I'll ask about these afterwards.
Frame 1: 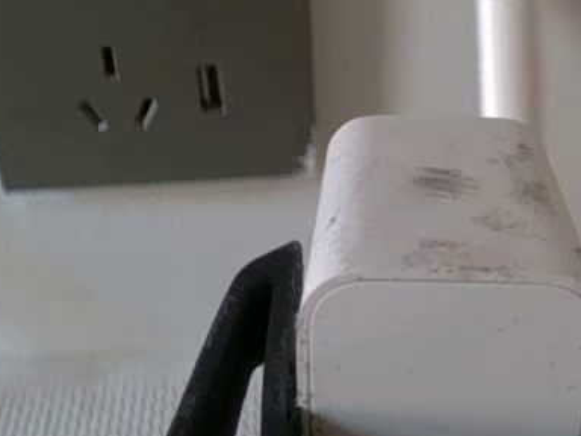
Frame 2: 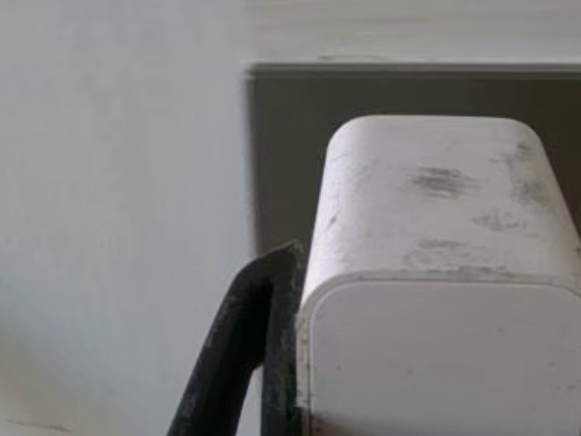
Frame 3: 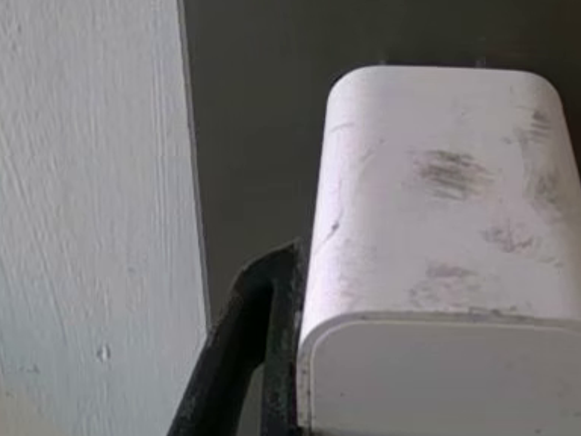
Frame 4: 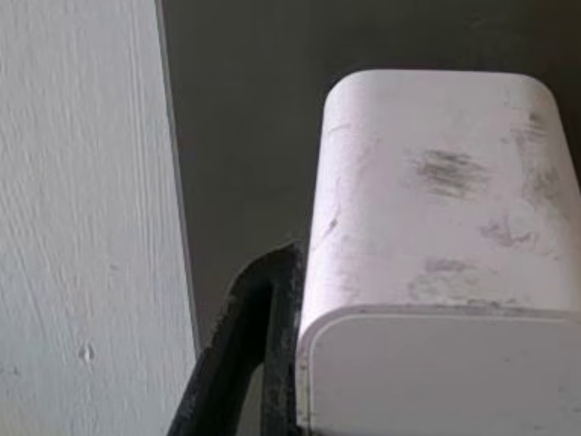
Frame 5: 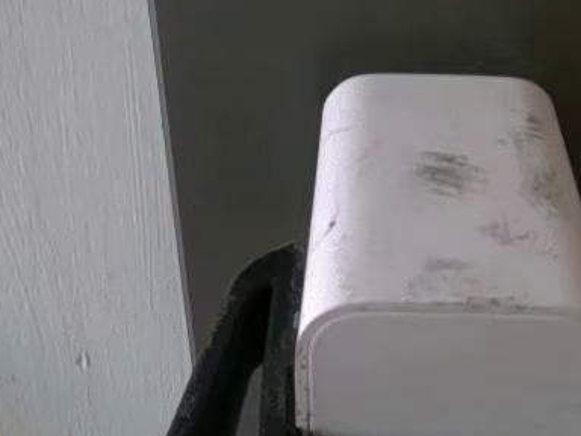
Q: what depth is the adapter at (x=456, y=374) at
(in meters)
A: roughly 0.088 m
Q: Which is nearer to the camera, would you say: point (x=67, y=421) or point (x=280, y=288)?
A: point (x=280, y=288)
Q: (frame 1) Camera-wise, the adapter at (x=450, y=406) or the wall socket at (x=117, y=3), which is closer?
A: the adapter
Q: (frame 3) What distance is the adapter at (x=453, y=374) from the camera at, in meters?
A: roughly 0.088 m
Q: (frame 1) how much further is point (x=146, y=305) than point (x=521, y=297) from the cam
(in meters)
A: roughly 0.211 m
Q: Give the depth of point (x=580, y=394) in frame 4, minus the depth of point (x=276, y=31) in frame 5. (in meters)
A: -0.034 m
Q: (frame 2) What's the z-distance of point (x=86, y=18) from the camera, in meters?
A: roughly 0.171 m
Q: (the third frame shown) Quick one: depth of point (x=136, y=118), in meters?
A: roughly 0.147 m
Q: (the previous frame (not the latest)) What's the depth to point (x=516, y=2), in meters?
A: roughly 0.120 m
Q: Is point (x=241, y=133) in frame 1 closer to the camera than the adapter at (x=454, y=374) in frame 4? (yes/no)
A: no
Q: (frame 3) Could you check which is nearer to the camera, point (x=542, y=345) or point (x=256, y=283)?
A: point (x=542, y=345)
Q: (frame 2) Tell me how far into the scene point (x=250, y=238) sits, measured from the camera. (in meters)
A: roughly 0.182 m
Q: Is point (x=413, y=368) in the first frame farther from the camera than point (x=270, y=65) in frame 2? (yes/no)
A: no
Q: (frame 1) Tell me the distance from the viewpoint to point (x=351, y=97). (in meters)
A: roughly 0.261 m
